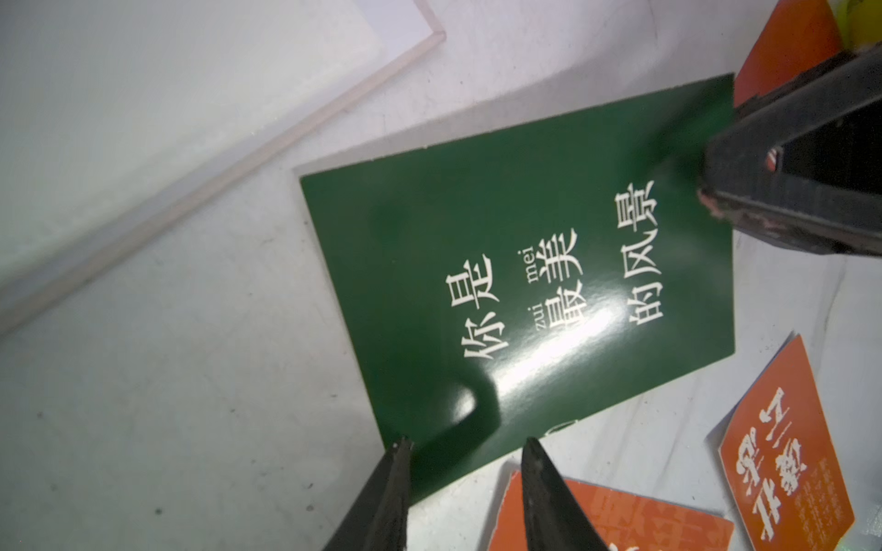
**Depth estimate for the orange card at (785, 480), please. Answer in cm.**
Around 18.4 centimetres.

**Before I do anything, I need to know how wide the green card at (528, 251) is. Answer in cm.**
The green card at (528, 251): about 10.1 centimetres.

